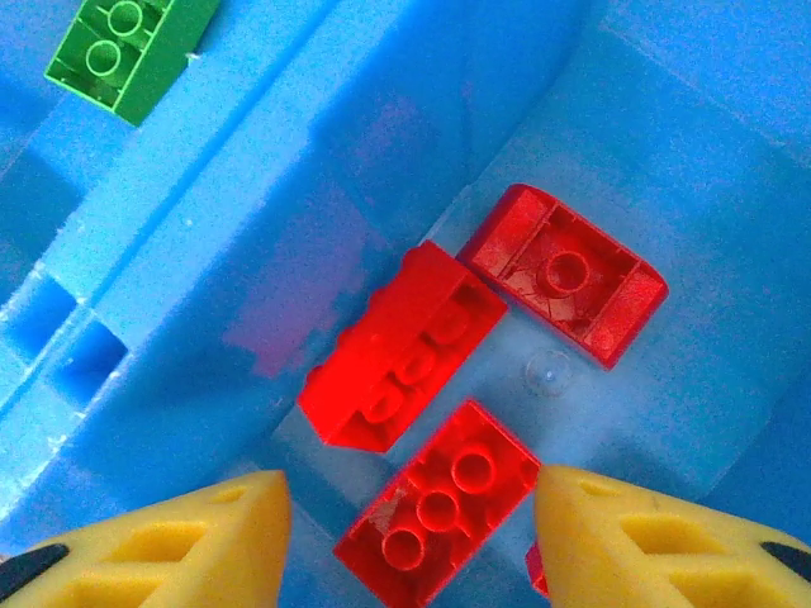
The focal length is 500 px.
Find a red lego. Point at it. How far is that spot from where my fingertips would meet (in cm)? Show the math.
Where the fingertips would meet: pixel (412, 491), depth: about 9.3 cm
Red lego: pixel (474, 471), depth: about 15.3 cm
Ahead = object depth - fingertip depth = 15.3 - 9.3 = 6.0 cm
Right of the fingertips: about 2.0 cm
Down from the fingertips: about 1.7 cm
Total distance = sqrt(ahead^2 + right^2 + down^2) = sqrt(6.0^2 + 2.0^2 + 1.7^2) = 6.5 cm
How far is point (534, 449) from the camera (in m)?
0.169
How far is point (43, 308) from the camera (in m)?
0.075
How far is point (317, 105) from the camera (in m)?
0.071
